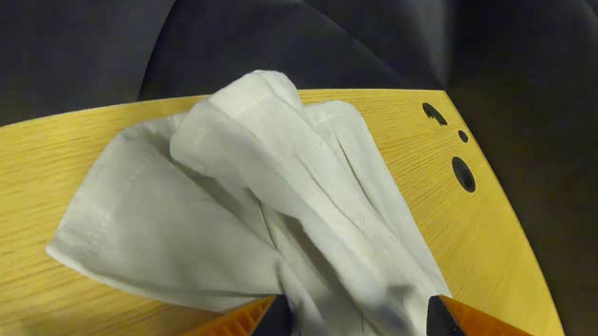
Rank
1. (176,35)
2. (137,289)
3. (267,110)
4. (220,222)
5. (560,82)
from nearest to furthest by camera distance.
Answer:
(137,289) → (220,222) → (267,110) → (560,82) → (176,35)

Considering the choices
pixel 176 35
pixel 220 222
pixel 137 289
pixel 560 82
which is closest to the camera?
pixel 137 289

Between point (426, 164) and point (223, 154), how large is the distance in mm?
243

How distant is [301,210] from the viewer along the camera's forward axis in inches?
6.07

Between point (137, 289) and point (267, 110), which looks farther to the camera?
point (267, 110)

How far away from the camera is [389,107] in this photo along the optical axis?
32.5 cm

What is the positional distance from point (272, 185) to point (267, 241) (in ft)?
0.11

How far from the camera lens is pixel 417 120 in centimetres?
35.9

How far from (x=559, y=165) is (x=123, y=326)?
1.714ft

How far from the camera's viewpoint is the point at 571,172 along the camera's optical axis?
0.31m

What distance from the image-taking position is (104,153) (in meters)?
0.12

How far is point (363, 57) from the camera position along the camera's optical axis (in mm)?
515

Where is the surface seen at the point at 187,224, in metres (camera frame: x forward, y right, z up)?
(0.131, -0.051, -0.028)

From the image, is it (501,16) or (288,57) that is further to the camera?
(288,57)

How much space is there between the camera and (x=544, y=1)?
0.24 meters

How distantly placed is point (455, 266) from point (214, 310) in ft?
0.77

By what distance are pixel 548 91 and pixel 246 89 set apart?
15.93 inches

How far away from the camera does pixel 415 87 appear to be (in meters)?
0.54

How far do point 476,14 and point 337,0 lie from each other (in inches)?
8.92

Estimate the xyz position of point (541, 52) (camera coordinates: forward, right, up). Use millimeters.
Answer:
(290, 318, 187)

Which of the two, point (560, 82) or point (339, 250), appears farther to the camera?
point (560, 82)

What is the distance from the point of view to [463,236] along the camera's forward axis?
29.1cm

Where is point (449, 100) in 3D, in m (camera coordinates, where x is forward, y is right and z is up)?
(0.501, 0.272, 0.145)
